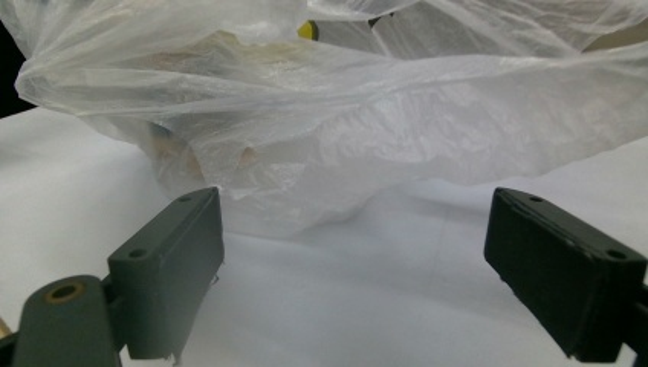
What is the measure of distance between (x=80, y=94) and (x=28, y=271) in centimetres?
17.1

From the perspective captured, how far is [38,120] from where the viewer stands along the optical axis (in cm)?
47.8

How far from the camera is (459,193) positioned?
0.253 m

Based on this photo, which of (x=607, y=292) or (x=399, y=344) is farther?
(x=399, y=344)

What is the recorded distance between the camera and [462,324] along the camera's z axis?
0.564 feet

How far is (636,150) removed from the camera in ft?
0.878

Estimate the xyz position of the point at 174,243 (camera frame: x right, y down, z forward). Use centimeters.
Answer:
(-3.2, 1.3, 7.0)

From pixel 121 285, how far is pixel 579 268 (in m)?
0.090

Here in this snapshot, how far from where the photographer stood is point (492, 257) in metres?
0.093

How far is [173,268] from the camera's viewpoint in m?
0.069

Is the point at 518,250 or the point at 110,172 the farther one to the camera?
the point at 110,172

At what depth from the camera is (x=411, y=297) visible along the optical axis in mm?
188

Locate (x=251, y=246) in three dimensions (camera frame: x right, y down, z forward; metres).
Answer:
(-0.051, 0.045, 0.233)

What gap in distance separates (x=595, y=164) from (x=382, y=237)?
0.605ft

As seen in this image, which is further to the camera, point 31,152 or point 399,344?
point 31,152

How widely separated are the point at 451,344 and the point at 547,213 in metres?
0.113

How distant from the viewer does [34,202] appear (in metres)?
0.307

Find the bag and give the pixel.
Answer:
(367, 130)
